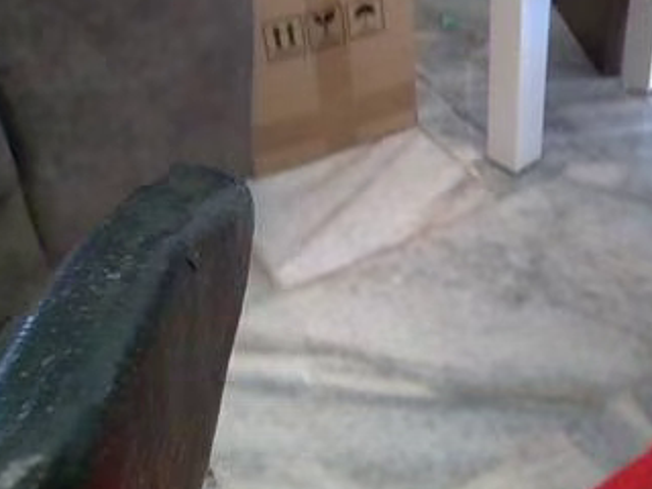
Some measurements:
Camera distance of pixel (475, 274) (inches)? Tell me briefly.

Estimated at 35.9 inches.

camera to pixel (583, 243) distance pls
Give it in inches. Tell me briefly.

Around 36.5 inches.

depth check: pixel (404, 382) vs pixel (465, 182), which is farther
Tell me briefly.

It's pixel (465, 182).

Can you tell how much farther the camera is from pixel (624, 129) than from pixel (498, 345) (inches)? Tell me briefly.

Pixel (624, 129) is 9.6 inches farther back.

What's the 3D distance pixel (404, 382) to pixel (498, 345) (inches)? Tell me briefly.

Straight line: 4.1 inches.

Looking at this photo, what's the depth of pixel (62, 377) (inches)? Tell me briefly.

Pixel (62, 377) sits about 2.5 inches away.

